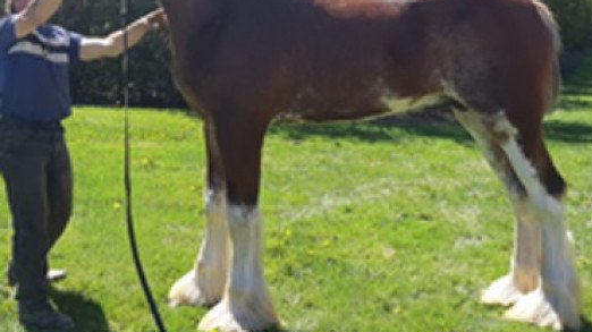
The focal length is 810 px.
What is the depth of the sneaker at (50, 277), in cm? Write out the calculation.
Opposite edges: (6, 275), (65, 278)
Actual size across the line of sight ~ 38.3 cm
Size in the image = sqrt((65 - 6)**2 + (278 - 275)**2) = 59 px
Distance from the camera = focal length * actual size / size in the image = 810 * 38.3 / 59 = 525.8 cm
